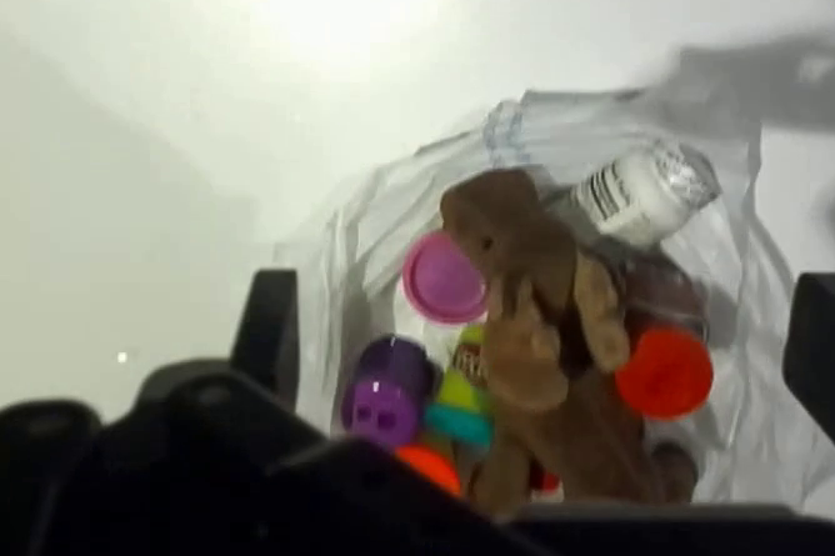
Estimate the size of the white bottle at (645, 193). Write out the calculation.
Physical span ≈ 6.1 cm
Edges: (598, 228), (701, 154)
Span in the image = sqrt((701 - 598)^2 + (228 - 154)^2) = 127 px
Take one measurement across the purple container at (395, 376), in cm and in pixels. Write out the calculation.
Physical span ≈ 4.3 cm
Edges: (351, 377), (425, 402)
Span in the image = sqrt((425 - 351)^2 + (402 - 377)^2) = 78 px
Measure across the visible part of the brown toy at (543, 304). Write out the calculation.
Physical span ≈ 11.0 cm
Edges: (506, 170), (568, 391)
Span in the image = sqrt((568 - 506)^2 + (391 - 170)^2) = 230 px
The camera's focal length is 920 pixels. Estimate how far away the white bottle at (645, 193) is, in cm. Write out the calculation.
Depth = focal length * physical span / span in the image = 920 * 6.1 / 127 = 44.2 cm
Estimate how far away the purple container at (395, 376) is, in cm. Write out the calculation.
Depth = focal length * physical span / span in the image = 920 * 4.3 / 78 = 50.7 cm
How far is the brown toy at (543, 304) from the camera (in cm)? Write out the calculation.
Depth = focal length * physical span / span in the image = 920 * 11.0 / 230 = 44.0 cm
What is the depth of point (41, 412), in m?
0.11
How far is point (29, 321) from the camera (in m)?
0.61
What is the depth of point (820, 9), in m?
0.47
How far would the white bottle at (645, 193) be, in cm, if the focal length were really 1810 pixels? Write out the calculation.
Depth = focal length * physical span / span in the image = 1810 * 6.1 / 127 = 86.9 cm
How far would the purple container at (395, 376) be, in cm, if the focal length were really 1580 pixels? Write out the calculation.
Depth = focal length * physical span / span in the image = 1580 * 4.3 / 78 = 87.1 cm
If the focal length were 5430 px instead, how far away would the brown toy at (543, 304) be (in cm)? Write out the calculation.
Depth = focal length * physical span / span in the image = 5430 * 11.0 / 230 = 259.7 cm
